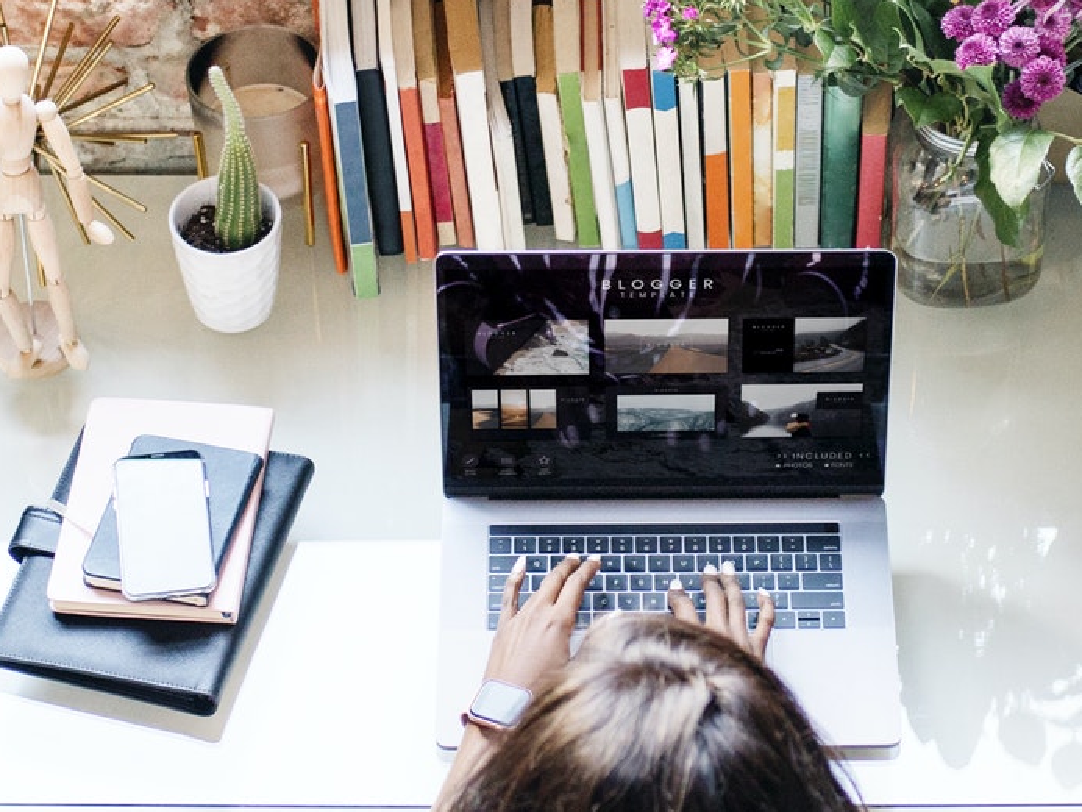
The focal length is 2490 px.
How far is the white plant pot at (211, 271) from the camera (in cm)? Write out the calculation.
Opposite edges: (214, 179), (214, 330)
Real span parallel to the image plane ≈ 13.3 cm
Apparent span = 330 - 179 = 151 px
Distance from the camera = focal length * real span / apparent span = 2490 * 13.3 / 151 = 219.3 cm
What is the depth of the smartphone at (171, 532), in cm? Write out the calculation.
Opposite edges: (158, 456), (170, 600)
Real span parallel to the image plane ≈ 11.6 cm
Apparent span = sqrt((170 - 158)^2 + (600 - 456)^2) = 144 px
Distance from the camera = focal length * real span / apparent span = 2490 * 11.6 / 144 = 200.6 cm
